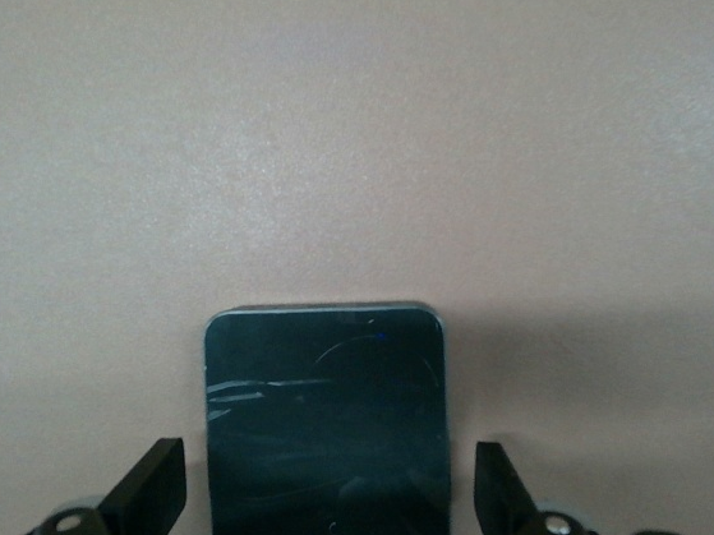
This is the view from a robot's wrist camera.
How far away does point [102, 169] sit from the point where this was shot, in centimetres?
16.5 cm
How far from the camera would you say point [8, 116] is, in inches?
6.6 in
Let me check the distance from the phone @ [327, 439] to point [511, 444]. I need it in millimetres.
59 mm
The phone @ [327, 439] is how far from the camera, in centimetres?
14.4 cm
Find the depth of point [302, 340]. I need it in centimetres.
14.5 cm
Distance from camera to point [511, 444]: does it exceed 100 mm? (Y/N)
Y
